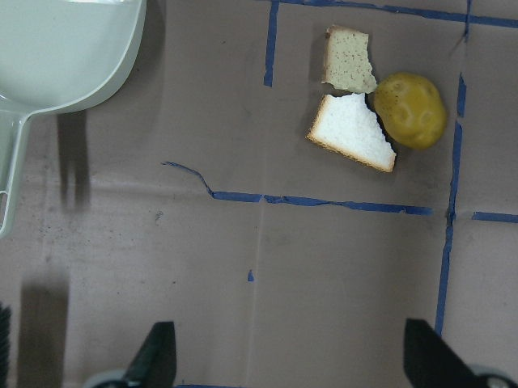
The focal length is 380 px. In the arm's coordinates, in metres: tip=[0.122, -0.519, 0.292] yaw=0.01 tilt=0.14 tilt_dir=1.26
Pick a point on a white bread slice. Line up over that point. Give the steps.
White bread slice: at (346, 128)
Going straight down, the gripper lands at: (260, 247)
Error right in the image ≈ 0.101 m
Error up in the image ≈ 0.138 m
Image right, in the arm's axes = (cos(yaw), sin(yaw)) = (cos(0.01), sin(0.01)) = (1.000, 0.010)
Image up, in the arm's axes = (-sin(yaw), cos(yaw)) = (-0.010, 1.000)
Move = error right × image right + error up × image up = 0.101 × (1.000, 0.010) + 0.138 × (-0.010, 1.000) = (0.100, 0.139) m
Goal = tip + move = (0.122, -0.519) + (0.100, 0.139) = (0.222, -0.380) m
Length of the move = √(0.100² + 0.139²) = 0.171 m
Lined up before moving (within 0.02 m)? 0.171 ≥ 0.02, so no
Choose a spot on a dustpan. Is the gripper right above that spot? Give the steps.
Dustpan: at (69, 50)
Going straight down, the gripper lands at: (260, 247)
Error right in the image ≈ -0.219 m
Error up in the image ≈ 0.235 m
Image right, in the arm's axes = (cos(yaw), sin(yaw)) = (cos(0.01), sin(0.01)) = (1.000, 0.010)
Image up, in the arm's axes = (-sin(yaw), cos(yaw)) = (-0.010, 1.000)
Move = error right × image right + error up × image up = -0.219 × (1.000, 0.010) + 0.235 × (-0.010, 1.000) = (-0.221, 0.233) m
Goal = tip + move = (0.122, -0.519) + (-0.221, 0.233) = (-0.099, -0.286) m
Length of the move = √((-0.221)² + 0.233²) = 0.321 m
Lined up (within 0.02 m)? 0.321 ≥ 0.02, so no
